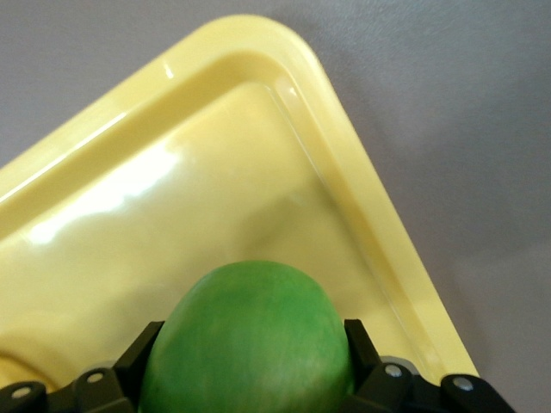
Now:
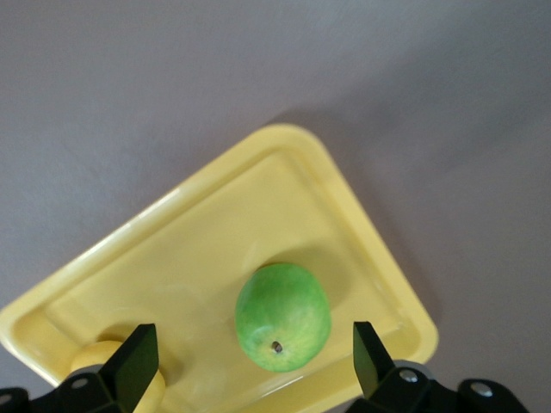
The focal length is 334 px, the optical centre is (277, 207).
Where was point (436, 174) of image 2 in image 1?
[499, 139]
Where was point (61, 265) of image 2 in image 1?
out of view
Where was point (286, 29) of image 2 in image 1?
out of view
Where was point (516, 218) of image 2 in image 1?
out of view
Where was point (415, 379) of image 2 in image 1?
on the gripper
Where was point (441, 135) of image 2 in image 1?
[512, 74]
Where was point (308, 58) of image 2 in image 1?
out of view
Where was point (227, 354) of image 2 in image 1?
hidden
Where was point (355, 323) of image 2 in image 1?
on the gripper
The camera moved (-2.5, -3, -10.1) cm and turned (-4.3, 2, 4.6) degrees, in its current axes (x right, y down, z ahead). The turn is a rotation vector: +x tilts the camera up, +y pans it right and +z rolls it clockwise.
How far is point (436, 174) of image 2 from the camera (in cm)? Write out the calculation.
Match in image 1: (499, 139)
Lens distortion: small
With the camera's turn undone = (499, 139) rotated by (4.3, -2, -4.6) degrees = (480, 97)
Disparity in y = 97 - 174 = -77 px
Pixels from centre = 97 - 207 = -110 px
Depth = (focal length * move down - pixels from centre * move ahead) / disparity = (334 * (-3) - (-110) * (-10.1)) / (-77) = (-1002 - 1111) / (-77) = -2113 / (-77) = 27.4 cm
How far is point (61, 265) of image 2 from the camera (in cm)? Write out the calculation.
Match in image 1: out of view, so can't triangulate
Depth ≈ 30.4 cm
